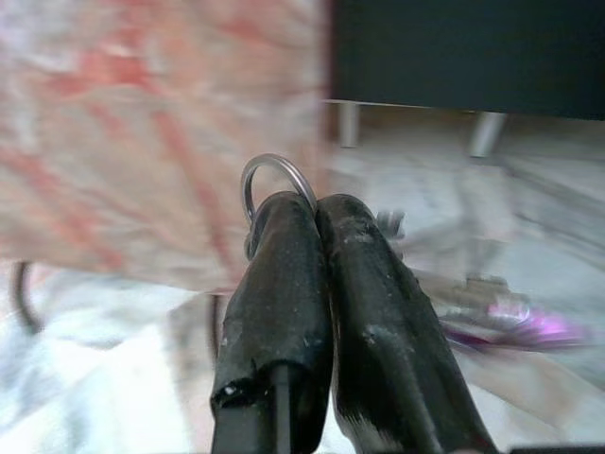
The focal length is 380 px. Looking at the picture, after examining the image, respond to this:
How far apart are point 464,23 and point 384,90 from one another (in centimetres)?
21.5

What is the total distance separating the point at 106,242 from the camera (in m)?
0.594

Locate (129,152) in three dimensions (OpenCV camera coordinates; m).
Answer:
(-0.194, -0.077, 0.438)

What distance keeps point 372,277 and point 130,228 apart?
0.551m

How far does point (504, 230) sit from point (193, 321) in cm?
78.5

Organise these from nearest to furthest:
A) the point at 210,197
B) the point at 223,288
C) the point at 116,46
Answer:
the point at 116,46 → the point at 210,197 → the point at 223,288

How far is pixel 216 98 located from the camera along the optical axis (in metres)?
0.362

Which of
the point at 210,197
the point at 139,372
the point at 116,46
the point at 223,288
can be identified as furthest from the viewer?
the point at 139,372

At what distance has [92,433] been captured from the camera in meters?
0.728

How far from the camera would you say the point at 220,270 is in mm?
576

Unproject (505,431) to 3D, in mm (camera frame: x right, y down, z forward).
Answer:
(383, 395, 712)

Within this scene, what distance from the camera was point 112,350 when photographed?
0.832 meters

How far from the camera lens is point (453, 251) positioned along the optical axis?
927mm

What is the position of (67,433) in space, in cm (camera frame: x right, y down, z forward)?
(-44.5, 40.8, 73.3)

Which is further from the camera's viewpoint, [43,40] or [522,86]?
[522,86]

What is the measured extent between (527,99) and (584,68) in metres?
0.115

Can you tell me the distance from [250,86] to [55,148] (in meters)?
0.279

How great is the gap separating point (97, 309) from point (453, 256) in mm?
851

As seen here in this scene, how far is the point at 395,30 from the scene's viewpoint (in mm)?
837

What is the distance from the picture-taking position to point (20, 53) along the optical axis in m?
0.372

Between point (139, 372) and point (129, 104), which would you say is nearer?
point (129, 104)

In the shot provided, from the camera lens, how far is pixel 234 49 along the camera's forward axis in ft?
1.061

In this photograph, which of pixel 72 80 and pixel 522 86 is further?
pixel 522 86
